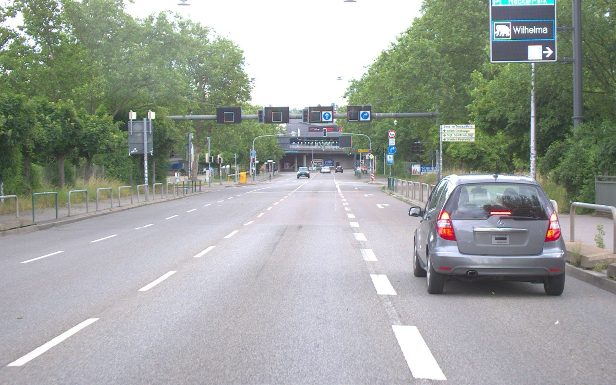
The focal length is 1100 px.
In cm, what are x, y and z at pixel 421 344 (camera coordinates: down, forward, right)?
(142, 1013, 107)

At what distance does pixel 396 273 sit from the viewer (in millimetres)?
17384

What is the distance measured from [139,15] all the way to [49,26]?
5.75 m

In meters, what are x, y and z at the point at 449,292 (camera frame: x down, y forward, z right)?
(1.27, 13.51, 1.77)

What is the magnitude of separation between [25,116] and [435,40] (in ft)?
122

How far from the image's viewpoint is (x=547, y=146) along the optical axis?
149 feet

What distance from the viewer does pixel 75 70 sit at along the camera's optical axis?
228 ft

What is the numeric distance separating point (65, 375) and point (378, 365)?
2.48m

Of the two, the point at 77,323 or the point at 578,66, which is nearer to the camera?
the point at 77,323

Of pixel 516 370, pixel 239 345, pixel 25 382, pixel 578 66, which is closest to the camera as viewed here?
pixel 25 382

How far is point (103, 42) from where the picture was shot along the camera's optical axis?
66.0 meters

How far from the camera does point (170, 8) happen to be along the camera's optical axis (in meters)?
66.8

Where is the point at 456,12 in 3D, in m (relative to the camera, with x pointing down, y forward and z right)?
(-11.69, 73.39, 10.06)

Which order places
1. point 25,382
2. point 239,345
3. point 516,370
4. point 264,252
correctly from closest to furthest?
1. point 25,382
2. point 516,370
3. point 239,345
4. point 264,252

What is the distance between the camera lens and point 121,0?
65.6 m

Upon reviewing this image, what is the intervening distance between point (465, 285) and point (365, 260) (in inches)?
248

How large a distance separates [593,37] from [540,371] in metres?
34.1

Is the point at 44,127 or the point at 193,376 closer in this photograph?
the point at 193,376

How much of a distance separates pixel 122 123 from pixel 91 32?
14328 millimetres

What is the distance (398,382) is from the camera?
8226 millimetres

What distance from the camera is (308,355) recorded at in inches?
374

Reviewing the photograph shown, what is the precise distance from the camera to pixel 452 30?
78601mm

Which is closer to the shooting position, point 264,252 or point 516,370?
point 516,370
